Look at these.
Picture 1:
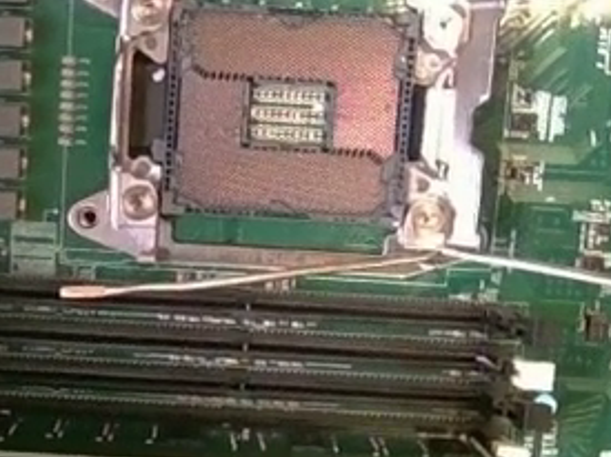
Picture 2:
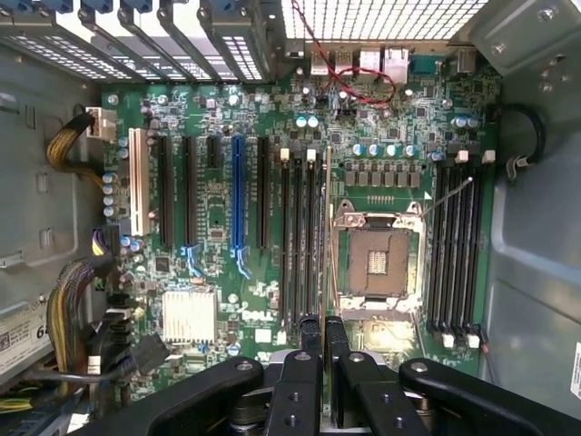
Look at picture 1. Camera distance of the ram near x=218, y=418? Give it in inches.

Roughly 8.6 inches.

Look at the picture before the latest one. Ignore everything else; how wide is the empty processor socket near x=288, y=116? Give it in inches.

Roughly 2.2 inches.

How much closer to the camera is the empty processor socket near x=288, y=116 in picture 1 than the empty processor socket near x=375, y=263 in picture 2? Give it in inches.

3.3 inches.

